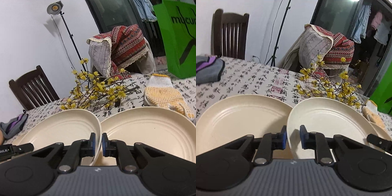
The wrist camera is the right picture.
Input: Work out how far the surface at 212,119 is from the camera's viewpoint.
(A) 25.1 centimeters (B) 15.4 centimeters
Output: (B)
Input: If you measured from the camera, would the calligraphy-print tablecloth seen at 253,78 or the surface at 368,30 be closer?
(A) the surface at 368,30 (B) the calligraphy-print tablecloth seen at 253,78
Output: (B)
Input: Estimate the distance from the camera to the surface at 277,50.
(A) 273.5 centimeters (B) 146.4 centimeters
Output: (B)
Input: What is the distance between the surface at 212,119 and the calligraphy-print tablecloth seen at 253,78, measured point to point?
(A) 11.0 centimeters (B) 6.1 centimeters (C) 19.9 centimeters (D) 35.9 centimeters
Output: (C)
